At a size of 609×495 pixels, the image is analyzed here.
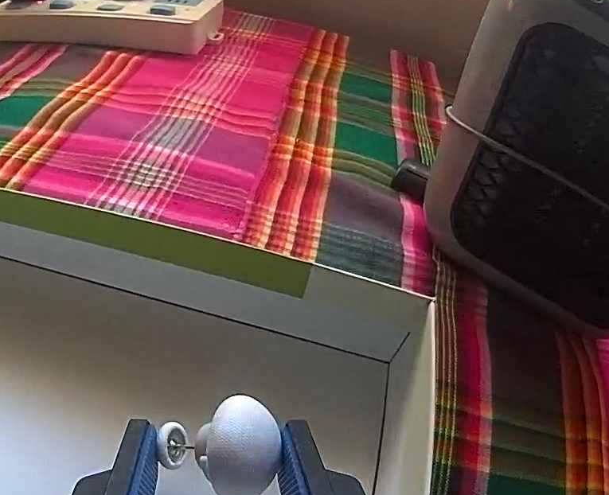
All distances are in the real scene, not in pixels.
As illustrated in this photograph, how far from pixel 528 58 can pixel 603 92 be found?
2.8 centimetres

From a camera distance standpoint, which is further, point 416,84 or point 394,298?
point 416,84

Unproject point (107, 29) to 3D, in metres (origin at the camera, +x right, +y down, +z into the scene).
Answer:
(-0.130, -0.158, 0.301)

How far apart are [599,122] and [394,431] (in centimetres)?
12.3

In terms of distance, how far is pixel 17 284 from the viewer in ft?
0.495

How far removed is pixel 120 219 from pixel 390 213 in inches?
5.06

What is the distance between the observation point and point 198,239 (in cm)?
13.9

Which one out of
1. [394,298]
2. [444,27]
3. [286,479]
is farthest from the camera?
[444,27]

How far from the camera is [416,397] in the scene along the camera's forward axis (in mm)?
124

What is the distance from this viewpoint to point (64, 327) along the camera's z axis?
0.144 metres

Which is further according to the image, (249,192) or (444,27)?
(444,27)

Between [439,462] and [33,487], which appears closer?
[33,487]

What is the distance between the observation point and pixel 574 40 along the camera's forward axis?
0.440 ft

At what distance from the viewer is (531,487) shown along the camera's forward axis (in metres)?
0.142

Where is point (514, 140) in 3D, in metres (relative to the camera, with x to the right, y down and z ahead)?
(0.076, -0.039, 0.161)

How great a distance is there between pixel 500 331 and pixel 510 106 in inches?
3.49

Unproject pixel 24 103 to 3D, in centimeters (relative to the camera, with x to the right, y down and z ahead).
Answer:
(-15.5, -8.8, 24.0)

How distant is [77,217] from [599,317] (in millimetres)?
200

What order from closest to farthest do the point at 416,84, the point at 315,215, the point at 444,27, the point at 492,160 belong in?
the point at 492,160
the point at 315,215
the point at 416,84
the point at 444,27

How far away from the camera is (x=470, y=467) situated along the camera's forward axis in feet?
0.471

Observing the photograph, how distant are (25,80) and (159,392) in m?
0.237

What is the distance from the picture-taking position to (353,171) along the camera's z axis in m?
0.244

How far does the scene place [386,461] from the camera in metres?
0.129
